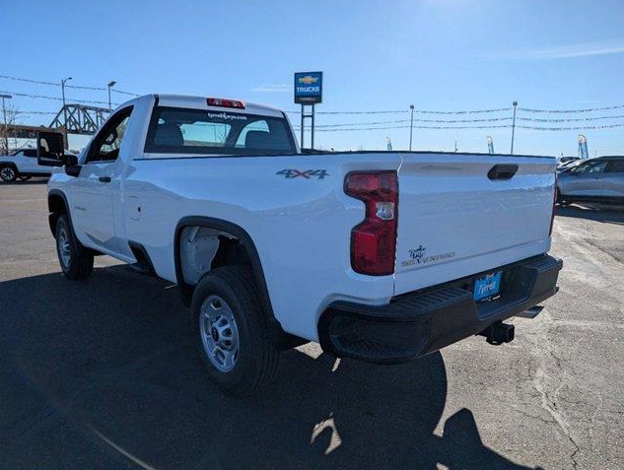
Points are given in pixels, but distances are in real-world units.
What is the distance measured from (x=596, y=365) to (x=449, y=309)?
2245 millimetres

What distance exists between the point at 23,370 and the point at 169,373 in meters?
1.09

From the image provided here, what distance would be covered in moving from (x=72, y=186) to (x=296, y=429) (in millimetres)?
4252

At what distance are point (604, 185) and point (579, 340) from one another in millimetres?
13591

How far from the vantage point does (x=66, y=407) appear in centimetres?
307

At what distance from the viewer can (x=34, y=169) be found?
26276 millimetres

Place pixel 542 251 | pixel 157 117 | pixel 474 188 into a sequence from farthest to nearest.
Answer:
pixel 157 117 > pixel 542 251 > pixel 474 188

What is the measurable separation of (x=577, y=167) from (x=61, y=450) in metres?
17.9

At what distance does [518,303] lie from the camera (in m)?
3.10

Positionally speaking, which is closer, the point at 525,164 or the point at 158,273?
the point at 525,164

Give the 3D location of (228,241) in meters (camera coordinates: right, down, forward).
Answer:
(-0.64, 0.05, 3.64)

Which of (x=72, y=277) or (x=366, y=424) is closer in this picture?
(x=366, y=424)

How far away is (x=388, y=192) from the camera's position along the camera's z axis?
7.71 ft

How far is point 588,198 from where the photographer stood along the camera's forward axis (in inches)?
636

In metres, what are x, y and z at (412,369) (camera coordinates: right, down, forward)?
(0.81, 1.08, 3.81)

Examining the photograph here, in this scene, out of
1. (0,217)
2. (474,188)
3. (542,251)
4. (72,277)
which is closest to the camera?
(474,188)

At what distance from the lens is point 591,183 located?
16005 millimetres

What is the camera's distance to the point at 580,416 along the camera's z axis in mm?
3091

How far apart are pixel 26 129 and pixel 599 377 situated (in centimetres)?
5897

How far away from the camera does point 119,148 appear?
4.74 m

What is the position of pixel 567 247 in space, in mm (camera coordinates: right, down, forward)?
(5065, 254, 9417)

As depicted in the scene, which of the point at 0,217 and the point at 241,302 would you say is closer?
the point at 241,302

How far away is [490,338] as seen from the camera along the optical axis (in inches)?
123
